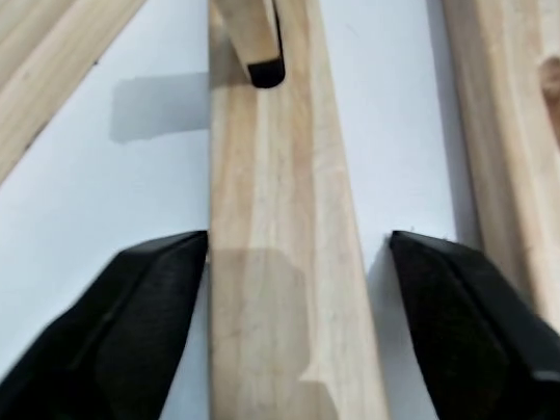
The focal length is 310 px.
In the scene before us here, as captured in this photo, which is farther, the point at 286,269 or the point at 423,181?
the point at 423,181

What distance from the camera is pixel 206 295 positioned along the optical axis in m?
0.093

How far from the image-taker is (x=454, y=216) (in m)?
0.094

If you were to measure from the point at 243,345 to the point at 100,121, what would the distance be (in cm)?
9.8

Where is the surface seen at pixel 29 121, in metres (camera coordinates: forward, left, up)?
(0.117, 0.088, 0.031)

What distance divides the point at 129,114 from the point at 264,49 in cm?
6.1

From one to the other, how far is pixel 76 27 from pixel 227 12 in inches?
3.27

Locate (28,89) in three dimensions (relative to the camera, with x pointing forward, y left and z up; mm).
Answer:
(114, 86, 41)

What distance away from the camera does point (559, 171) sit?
76 mm

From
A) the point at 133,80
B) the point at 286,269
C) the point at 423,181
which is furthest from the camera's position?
the point at 133,80

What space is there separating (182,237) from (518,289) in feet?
0.282

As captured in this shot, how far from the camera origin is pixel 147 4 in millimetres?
142

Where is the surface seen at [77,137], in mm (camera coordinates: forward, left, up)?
(118, 73, 26)

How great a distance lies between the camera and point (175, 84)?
12.3cm

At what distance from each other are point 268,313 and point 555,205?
0.073m

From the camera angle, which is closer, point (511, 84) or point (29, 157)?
point (511, 84)

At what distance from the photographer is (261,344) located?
7.2 cm

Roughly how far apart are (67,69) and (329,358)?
0.443 feet

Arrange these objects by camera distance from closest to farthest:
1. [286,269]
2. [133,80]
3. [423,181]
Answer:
[286,269] < [423,181] < [133,80]

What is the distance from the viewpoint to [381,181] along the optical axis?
0.333ft

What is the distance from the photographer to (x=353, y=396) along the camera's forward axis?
6.3cm

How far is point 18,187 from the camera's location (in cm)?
11.2

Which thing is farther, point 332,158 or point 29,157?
point 29,157
